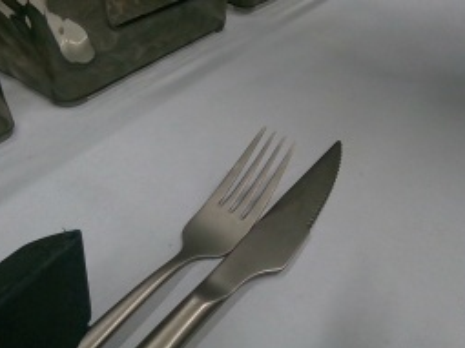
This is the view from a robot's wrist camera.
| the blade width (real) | 0.019 meters |
